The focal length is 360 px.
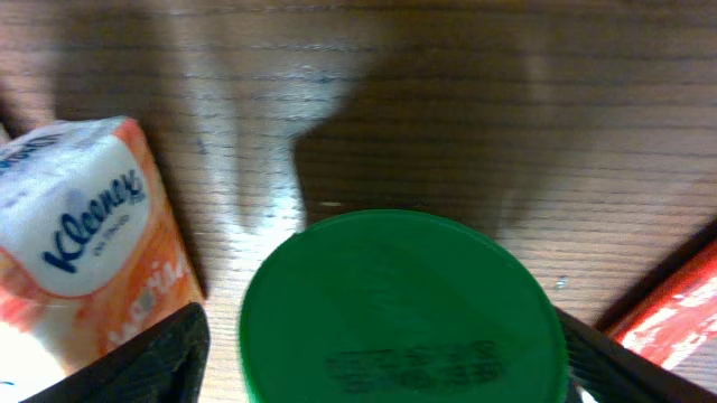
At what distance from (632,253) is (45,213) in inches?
5.75

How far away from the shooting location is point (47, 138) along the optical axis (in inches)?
3.26

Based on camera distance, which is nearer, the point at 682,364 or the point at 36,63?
the point at 36,63

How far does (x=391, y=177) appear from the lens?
0.098 meters

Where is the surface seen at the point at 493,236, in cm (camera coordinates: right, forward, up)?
(4.1, 10.8, -1.1)

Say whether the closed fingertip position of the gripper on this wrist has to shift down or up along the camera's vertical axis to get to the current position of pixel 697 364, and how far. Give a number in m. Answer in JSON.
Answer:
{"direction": "down", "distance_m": 0.027}

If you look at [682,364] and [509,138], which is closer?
[509,138]

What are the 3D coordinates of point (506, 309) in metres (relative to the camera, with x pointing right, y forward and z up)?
(0.034, 0.080, -0.024)

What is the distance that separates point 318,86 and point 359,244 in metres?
0.039

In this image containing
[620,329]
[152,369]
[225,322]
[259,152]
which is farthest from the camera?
[225,322]

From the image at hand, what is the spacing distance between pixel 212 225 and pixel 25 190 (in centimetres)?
5.0

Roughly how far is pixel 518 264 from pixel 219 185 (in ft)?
0.269

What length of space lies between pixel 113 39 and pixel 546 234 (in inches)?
4.83

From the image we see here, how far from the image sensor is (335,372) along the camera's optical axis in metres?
0.075

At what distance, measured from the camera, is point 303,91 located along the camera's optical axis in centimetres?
8.6

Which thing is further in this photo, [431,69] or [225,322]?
[225,322]

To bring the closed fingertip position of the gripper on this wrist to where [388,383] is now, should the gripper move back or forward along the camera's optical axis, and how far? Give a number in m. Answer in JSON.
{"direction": "back", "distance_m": 0.021}

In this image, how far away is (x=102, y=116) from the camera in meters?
0.093

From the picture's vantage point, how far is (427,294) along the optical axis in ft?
0.272

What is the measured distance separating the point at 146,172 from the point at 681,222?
0.146 meters

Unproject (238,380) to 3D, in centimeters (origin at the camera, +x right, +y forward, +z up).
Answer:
(-5.3, 16.3, -8.2)

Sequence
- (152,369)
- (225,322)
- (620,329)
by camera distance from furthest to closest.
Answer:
(225,322), (620,329), (152,369)

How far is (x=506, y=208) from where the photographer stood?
0.102m

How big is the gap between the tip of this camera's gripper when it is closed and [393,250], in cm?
2.5

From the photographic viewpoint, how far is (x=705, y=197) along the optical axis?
0.314 ft

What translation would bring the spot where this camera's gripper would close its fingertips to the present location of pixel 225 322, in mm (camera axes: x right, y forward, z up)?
(-50, 45, -13)

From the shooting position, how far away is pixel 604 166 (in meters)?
0.092
